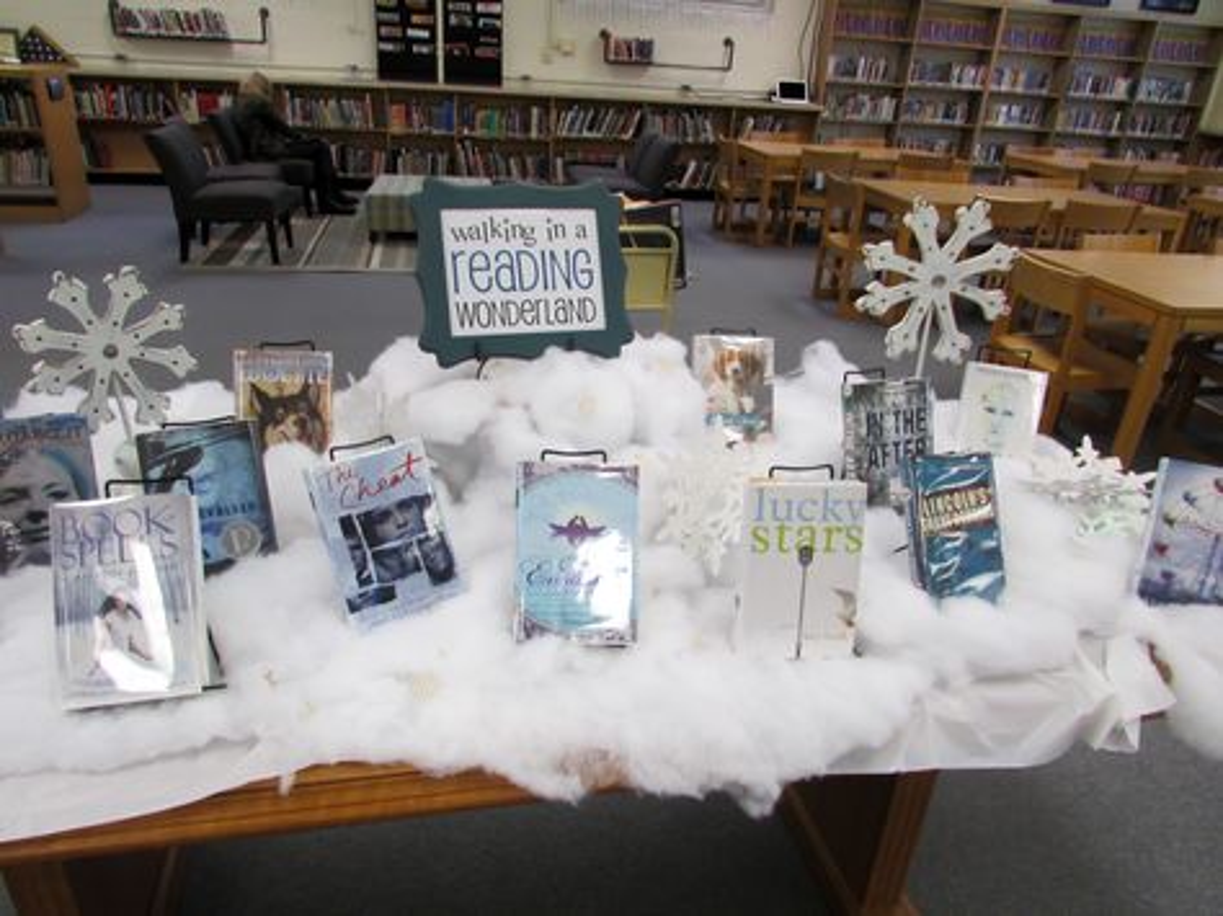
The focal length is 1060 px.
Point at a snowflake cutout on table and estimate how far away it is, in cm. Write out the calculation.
Location: (107, 349)
Edges: (14, 326), (179, 378)
Span in the image = √((179 − 14)² + (378 − 326)²) = 173 px
True span ≈ 22.1 cm
Distance = focal length × true span ÷ span in the image = 1060 × 22.1 ÷ 173 = 135.4 cm
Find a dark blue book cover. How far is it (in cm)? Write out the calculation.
Location: (215, 486)
Edges: (179, 427), (261, 553)
Span in the image = √((261 − 179)² + (553 − 427)²) = 150 px
True span ≈ 18.7 cm
Distance = focal length × true span ÷ span in the image = 1060 × 18.7 ÷ 150 = 132.1 cm
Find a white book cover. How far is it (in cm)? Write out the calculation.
Location: (801, 568)
Edges: (790, 656), (808, 481)
Span in the image = √((808 − 790)² + (656 − 481)²) = 176 px
True span ≈ 20.9 cm
Distance = focal length × true span ÷ span in the image = 1060 × 20.9 ÷ 176 = 125.9 cm
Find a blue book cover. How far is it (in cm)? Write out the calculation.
Location: (385, 532)
Edges: (362, 452), (406, 615)
Span in the image = √((406 − 362)² + (615 − 452)²) = 169 px
True span ≈ 20.3 cm
Distance = focal length × true span ÷ span in the image = 1060 × 20.3 ÷ 169 = 127.3 cm
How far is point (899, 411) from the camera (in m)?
1.536
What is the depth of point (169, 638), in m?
1.160
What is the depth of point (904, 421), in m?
1.538
